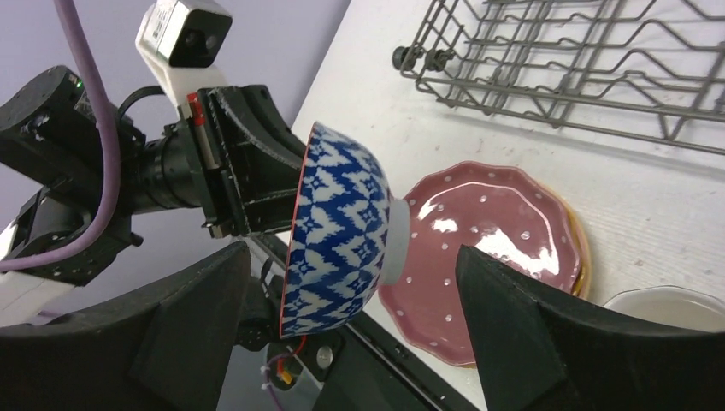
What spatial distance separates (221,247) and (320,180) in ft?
2.242

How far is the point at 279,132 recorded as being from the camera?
258 mm

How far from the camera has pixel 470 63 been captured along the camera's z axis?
0.496m

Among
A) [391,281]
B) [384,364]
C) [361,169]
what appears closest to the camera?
[361,169]

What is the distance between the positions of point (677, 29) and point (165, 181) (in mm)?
469

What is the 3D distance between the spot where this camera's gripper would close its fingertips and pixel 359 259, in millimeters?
15

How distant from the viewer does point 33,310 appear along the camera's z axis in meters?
0.322

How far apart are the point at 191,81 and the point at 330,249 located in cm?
16.3

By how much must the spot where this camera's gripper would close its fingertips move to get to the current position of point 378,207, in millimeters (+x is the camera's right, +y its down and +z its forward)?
(12, -17, 22)

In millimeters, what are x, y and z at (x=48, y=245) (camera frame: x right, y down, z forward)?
(-231, 30, 272)

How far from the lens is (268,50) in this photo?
0.701 metres

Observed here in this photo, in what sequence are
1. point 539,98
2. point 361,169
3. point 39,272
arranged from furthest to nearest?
point 539,98
point 39,272
point 361,169

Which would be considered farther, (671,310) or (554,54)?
(554,54)

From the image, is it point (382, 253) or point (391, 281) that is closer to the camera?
point (382, 253)

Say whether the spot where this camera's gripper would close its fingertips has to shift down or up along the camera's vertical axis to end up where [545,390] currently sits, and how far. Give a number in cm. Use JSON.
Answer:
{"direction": "down", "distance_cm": 2.2}

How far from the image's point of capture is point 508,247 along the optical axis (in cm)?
35.1

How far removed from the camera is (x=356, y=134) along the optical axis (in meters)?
0.618

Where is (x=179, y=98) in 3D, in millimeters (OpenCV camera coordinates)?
(-113, -67, 231)

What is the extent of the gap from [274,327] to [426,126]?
34.8cm

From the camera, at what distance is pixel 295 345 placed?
0.550 meters

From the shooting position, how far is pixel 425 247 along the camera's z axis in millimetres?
400

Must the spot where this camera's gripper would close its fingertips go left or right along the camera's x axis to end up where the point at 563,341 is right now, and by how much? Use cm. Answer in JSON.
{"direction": "right", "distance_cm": 4.3}

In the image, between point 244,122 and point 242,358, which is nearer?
point 244,122

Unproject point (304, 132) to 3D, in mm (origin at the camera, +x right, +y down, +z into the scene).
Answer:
(-107, -141, 725)

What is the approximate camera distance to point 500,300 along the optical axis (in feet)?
0.339

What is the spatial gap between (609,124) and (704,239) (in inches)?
5.15

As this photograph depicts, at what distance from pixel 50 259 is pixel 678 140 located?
20.17 inches
